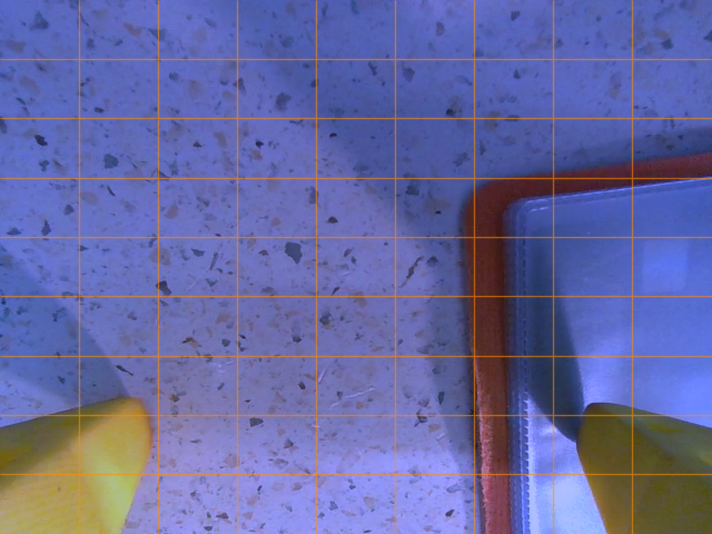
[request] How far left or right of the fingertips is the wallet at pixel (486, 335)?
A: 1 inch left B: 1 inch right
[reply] B
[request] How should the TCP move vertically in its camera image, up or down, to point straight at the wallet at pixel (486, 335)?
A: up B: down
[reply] A
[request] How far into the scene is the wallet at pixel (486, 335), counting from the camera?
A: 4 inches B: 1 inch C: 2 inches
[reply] A
